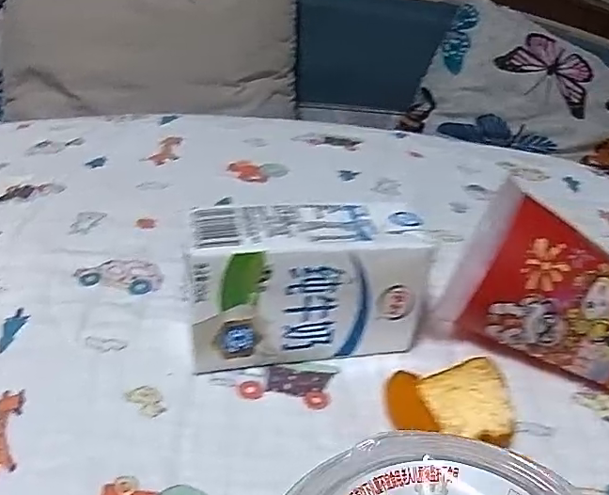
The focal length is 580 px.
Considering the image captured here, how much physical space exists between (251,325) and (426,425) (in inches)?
3.41

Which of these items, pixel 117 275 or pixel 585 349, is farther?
pixel 117 275

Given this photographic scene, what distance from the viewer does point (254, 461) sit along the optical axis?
22.1 cm

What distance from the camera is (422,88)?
1.155m

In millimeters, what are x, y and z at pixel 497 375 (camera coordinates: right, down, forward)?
(85, 55, 240)

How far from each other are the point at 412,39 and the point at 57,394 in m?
1.084

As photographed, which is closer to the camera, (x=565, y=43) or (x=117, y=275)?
(x=117, y=275)

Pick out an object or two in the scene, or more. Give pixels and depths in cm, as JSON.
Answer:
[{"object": "milk carton", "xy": [299, 300], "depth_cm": 25.1}, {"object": "red paper tub", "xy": [571, 314], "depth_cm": 24.5}]

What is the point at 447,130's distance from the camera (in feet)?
3.634

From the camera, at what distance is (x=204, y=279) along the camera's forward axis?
0.233 meters

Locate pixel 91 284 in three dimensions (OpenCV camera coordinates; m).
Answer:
(-0.121, 0.014, 0.314)

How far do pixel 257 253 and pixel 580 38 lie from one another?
4.197 feet

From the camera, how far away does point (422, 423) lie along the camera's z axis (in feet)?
0.727

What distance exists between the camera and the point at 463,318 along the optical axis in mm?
266

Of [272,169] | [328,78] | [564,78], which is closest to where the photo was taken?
[272,169]

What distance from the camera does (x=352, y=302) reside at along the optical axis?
0.257m

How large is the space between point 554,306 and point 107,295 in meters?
0.230

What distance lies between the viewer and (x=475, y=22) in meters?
1.097
